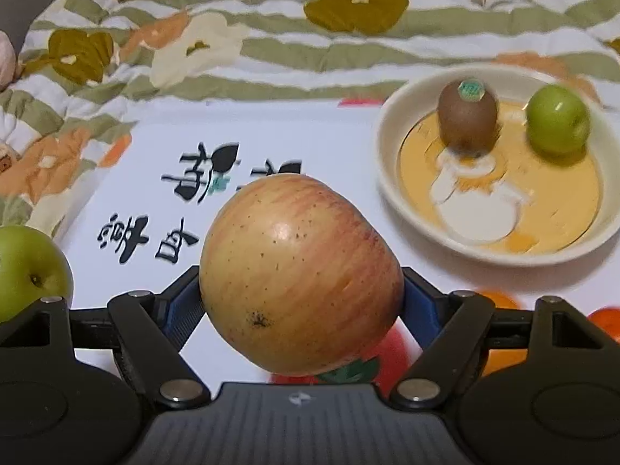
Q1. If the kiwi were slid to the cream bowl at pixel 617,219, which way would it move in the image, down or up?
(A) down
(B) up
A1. A

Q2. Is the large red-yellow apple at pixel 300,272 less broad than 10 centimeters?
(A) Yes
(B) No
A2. A

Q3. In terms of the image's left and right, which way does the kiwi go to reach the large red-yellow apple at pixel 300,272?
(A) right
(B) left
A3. B

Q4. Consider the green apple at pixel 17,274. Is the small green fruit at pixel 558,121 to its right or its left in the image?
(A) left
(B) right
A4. B

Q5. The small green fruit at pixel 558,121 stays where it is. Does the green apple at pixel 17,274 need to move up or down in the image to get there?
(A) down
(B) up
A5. B

